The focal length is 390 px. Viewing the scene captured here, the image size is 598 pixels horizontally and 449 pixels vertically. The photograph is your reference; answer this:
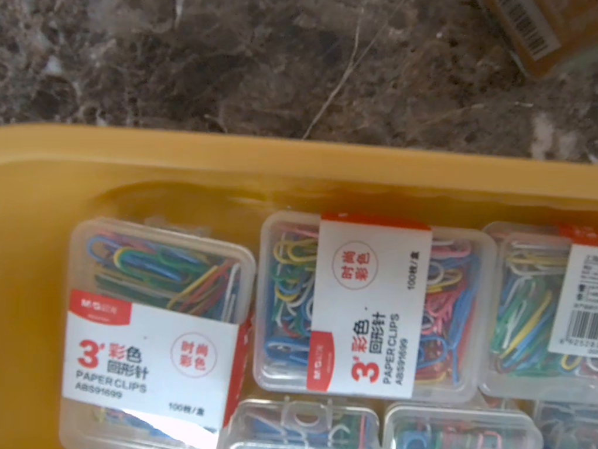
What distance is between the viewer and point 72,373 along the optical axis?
0.390 feet

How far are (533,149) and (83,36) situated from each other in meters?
0.15

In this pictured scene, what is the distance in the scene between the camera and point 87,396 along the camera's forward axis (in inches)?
4.71

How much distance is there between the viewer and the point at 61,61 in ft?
0.45

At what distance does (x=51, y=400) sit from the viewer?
0.12m

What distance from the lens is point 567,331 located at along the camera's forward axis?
0.11m

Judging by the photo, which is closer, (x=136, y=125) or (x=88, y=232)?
(x=88, y=232)

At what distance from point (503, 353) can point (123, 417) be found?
0.382ft

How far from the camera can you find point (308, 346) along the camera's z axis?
11.6 centimetres

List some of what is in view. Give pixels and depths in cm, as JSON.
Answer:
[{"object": "yellow box", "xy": [327, 154], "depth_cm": 7.0}]

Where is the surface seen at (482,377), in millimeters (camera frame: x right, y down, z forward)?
(58, 44, 114)

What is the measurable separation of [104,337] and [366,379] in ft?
0.25

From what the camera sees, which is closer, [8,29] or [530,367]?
[530,367]

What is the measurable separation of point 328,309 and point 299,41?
0.263 feet

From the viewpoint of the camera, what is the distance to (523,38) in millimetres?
112

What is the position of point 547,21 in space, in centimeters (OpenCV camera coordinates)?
(6.5, -4.9, 9.9)

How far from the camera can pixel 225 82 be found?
0.14m
